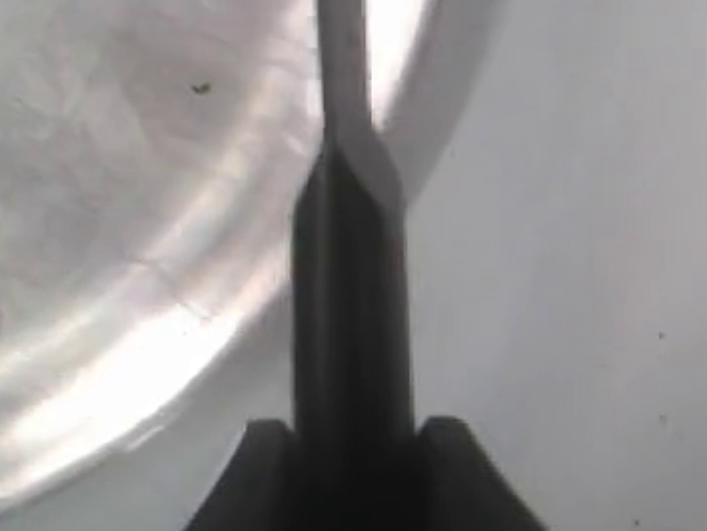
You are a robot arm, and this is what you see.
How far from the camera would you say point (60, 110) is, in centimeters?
Looks like 17.4 cm.
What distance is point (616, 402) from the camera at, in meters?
0.179 m from the camera.
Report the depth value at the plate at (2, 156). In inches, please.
6.9 in or so.
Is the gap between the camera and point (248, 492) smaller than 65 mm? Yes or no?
no
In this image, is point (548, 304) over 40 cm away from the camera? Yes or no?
no
